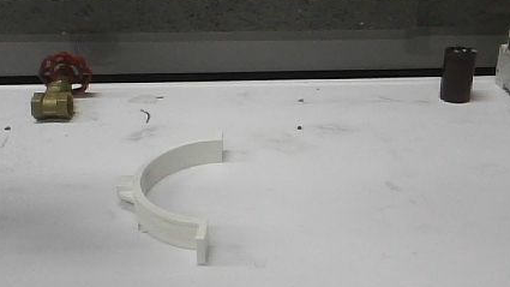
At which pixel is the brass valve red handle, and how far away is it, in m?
(64, 73), 0.598 m
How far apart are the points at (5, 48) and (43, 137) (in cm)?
17.5
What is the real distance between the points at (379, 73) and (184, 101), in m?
0.221
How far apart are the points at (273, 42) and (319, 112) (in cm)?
11.8
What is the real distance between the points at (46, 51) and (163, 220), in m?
0.352
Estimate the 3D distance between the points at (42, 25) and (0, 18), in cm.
4.5
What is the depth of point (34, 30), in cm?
63.0
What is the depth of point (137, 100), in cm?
61.6
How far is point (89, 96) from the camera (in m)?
0.620
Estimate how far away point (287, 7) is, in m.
0.621
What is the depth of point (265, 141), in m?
0.524
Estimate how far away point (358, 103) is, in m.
0.597
